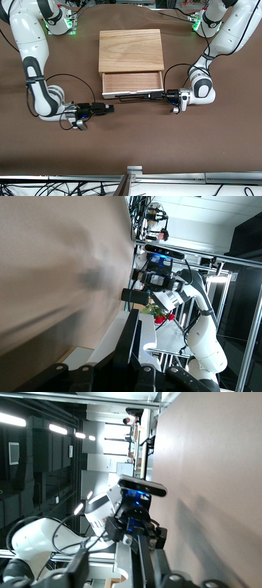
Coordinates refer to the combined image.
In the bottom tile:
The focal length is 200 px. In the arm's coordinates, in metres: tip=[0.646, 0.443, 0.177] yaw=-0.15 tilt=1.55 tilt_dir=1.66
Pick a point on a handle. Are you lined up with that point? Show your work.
Handle: at (145, 563)
Where the gripper would land if lowered vertically: (122, 559)
Offset right in the picture ≈ -0.021 m (measured in the arm's xy plane; from this camera angle, the point appears right of the landing spot)
Offset up in the picture ≈ 0.020 m
Picture right, in the arm's axes = (cos(yaw), sin(yaw)) = (cos(-0.15), sin(-0.15)) = (0.989, -0.149)
Picture up, in the arm's axes = (-sin(yaw), cos(yaw)) = (0.149, 0.989)
Move = offset right · picture right + offset up · picture up = -0.021 · (0.989, -0.149) + 0.020 · (0.149, 0.989) = (-0.018, 0.023) m
New position = tip + move = (0.646, 0.443) + (-0.018, 0.023) = (0.628, 0.466) m
Distance to move = √((-0.018)² + 0.023²) = 0.029 m
Lined up (within 0.02 m)? 0.029 ≥ 0.02, so no
